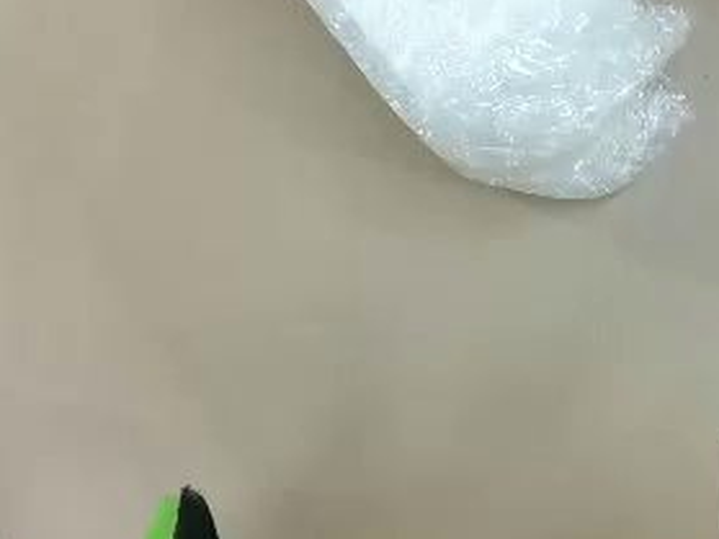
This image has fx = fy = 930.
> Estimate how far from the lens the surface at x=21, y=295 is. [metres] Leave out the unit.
0.281
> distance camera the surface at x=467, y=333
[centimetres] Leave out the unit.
24.7
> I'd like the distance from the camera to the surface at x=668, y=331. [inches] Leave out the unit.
9.2
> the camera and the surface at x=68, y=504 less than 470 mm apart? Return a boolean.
True
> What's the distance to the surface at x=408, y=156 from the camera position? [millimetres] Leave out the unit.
254
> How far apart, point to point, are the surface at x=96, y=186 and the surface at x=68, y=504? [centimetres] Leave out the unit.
9.8
